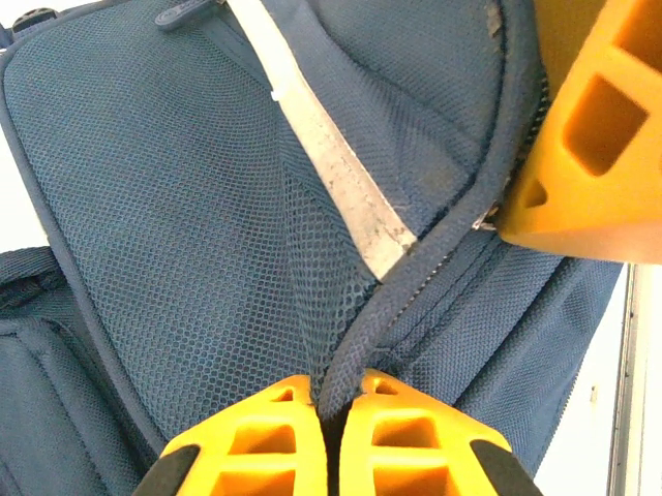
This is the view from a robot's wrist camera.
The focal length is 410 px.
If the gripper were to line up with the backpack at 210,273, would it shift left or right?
To center on the backpack at 210,273, the arm must translate left.
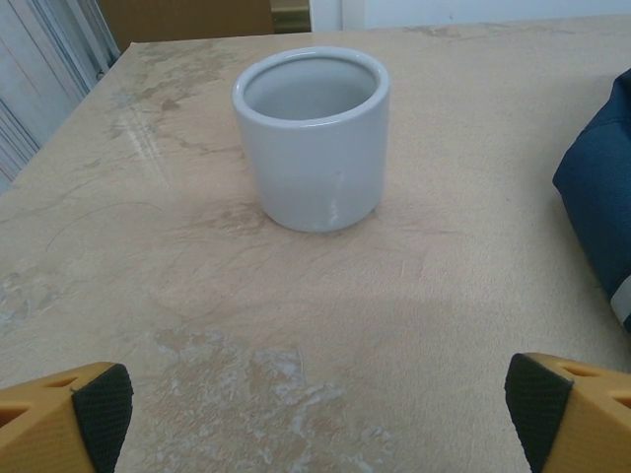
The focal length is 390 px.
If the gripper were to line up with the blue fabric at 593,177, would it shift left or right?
To center on the blue fabric at 593,177, the arm must translate right.
